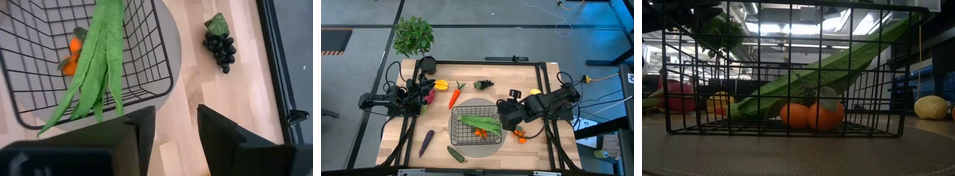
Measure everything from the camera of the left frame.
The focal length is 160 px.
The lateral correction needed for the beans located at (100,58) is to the left.
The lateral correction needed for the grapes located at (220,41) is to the right.
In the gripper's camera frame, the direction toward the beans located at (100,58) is up.
